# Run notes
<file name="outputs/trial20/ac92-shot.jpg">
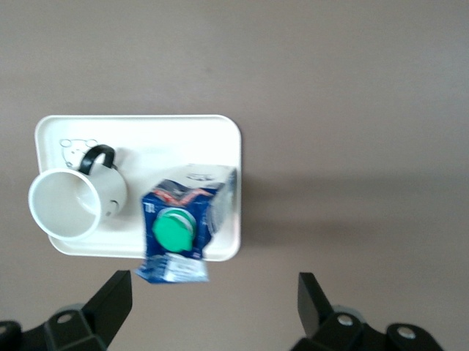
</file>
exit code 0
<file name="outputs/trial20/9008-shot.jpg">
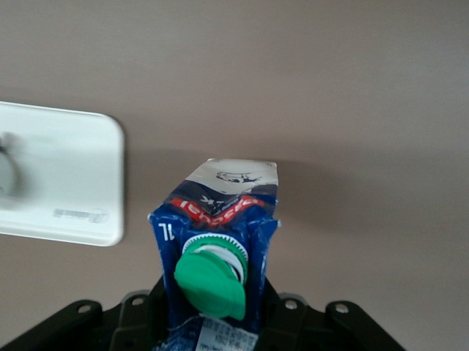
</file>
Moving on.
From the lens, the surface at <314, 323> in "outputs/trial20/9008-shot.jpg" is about 10.5 cm away.
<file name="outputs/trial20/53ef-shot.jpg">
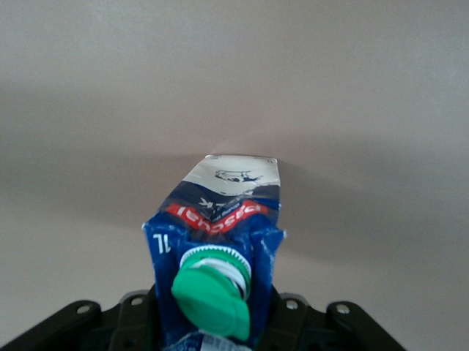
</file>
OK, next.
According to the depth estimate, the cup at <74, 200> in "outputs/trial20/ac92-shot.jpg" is 42.3 cm from the camera.
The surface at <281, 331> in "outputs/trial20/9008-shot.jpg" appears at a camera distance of 9.9 cm.
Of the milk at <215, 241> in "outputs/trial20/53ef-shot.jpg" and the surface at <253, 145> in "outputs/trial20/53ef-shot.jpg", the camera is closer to the milk at <215, 241> in "outputs/trial20/53ef-shot.jpg".
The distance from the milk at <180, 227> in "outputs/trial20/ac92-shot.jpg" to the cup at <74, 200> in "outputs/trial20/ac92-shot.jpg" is 28.0 cm.
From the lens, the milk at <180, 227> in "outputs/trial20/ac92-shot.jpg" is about 22.6 cm away.
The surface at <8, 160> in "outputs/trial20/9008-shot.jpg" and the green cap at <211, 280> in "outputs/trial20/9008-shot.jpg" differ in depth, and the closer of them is the green cap at <211, 280> in "outputs/trial20/9008-shot.jpg".
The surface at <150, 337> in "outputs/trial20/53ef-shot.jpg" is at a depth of 9.2 cm.
